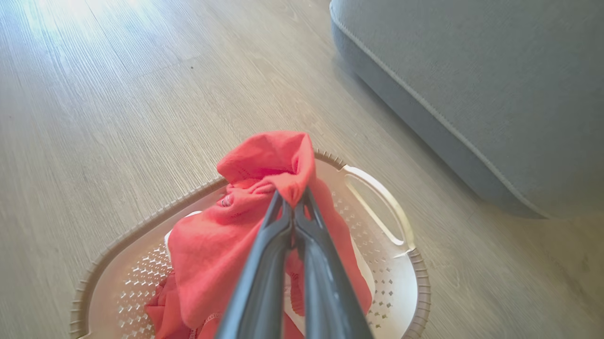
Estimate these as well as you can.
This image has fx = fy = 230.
The basket at 417,283 from the grey seat at 472,85, distance? Report lengths in millimetres. A rough figure will do.

Around 280 mm

With the grey seat at 472,85 as zero, what's the depth of the wooden floor at 118,94? Report lengths in millimetres. A rough figure will do.

Around 121 mm

What's the distance from my viewpoint to the basket at 417,283? Report lengths in millimetres. A rough figure will do.

Around 231 mm

